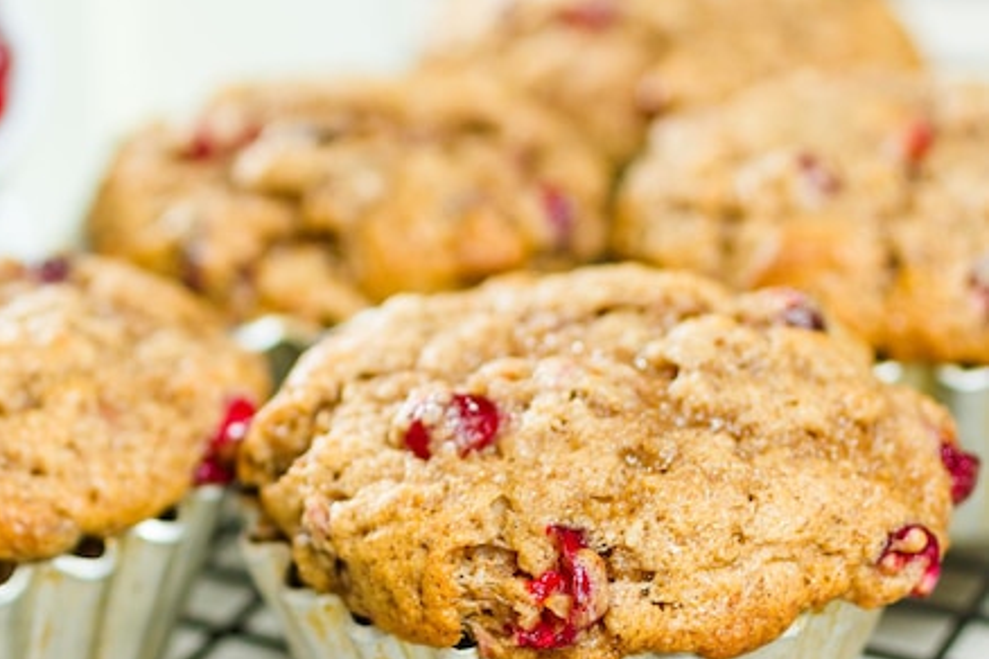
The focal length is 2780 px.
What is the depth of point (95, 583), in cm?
33.6
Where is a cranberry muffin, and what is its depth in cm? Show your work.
Pixel: (351, 192)
Opposite edges: (89, 215), (608, 179)
Span in the image = √((608 - 89)² + (215 - 179)²) = 520 px
Real span ≈ 7.5 cm
Distance from the camera = focal length · real span / span in the image = 2780 · 7.5 / 520 = 40.1 cm
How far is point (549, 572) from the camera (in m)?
0.308
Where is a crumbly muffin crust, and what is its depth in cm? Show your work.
Pixel: (599, 468)
Opposite edges: (240, 461), (944, 475)
Span in the image = √((944 - 240)² + (475 - 461)²) = 704 px
Real span ≈ 8.1 cm
Distance from the camera = focal length · real span / span in the image = 2780 · 8.1 / 704 = 32.0 cm
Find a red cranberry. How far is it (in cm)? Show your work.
Pixel: (565, 594)
Opposite edges: (545, 648), (585, 538)
Span in the image = √((585 - 545)² + (648 - 538)²) = 117 px
Real span ≈ 1.3 cm
Distance from the camera = focal length · real span / span in the image = 2780 · 1.3 / 117 = 30.9 cm
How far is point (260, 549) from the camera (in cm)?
33.3
